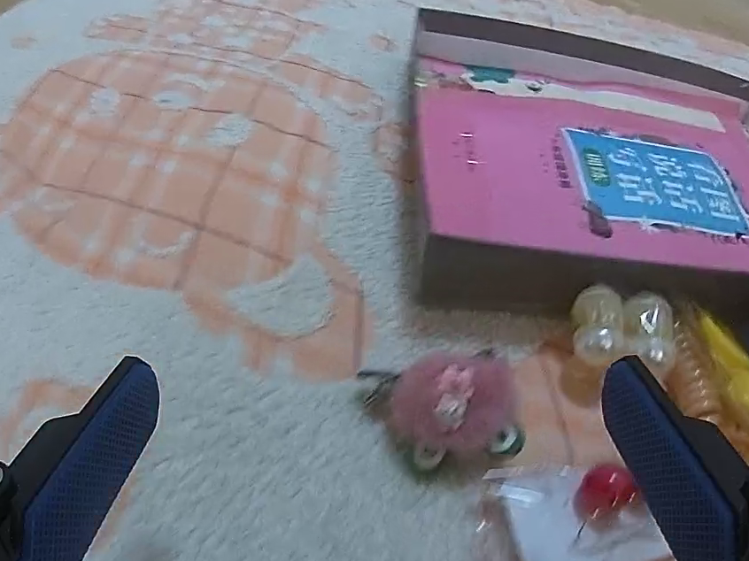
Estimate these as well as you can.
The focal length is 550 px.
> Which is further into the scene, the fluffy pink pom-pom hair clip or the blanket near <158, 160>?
the blanket
